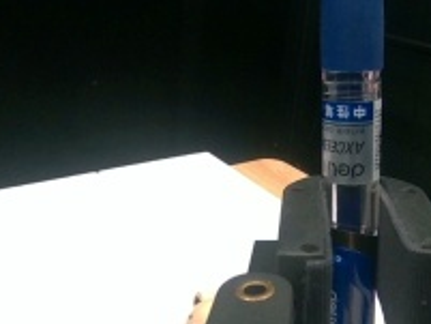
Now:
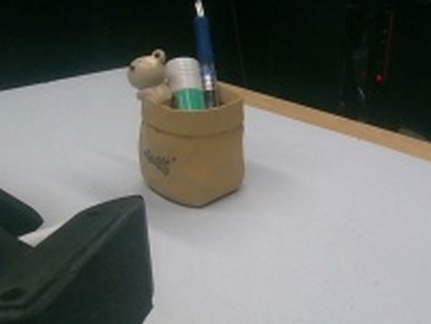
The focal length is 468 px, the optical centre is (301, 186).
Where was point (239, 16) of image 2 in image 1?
hidden
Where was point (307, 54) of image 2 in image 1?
[410, 119]
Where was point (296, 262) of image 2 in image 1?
out of view
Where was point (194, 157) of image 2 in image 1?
out of view
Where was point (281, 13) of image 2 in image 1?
[388, 72]
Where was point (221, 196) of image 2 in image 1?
out of view
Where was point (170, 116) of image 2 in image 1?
out of view
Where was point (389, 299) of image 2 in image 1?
out of view
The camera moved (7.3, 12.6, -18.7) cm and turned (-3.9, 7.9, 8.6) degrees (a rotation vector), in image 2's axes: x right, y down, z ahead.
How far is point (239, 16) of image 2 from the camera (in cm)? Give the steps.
Same point in image 1: hidden, so can't triangulate
Estimated depth ≈ 158.3 cm
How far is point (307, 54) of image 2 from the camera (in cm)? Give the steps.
Same point in image 1: (410, 119)
Lens distortion: small
Corrected for the turn = (410, 119) rotated by (3.9, -7.9, -8.6) degrees = (331, 77)
Shift in x = 331 - 307 = 24 px
Pixels from centre = 331 - 301 = 30 px
Depth = (focal length * move right - pixels from centre * move ahead) / shift = (468 * 7.3 - 30 * (-18.7)) / 24 = (3416.4 - (-561)) / 24 = 3977.4 / 24 = 165.7 cm
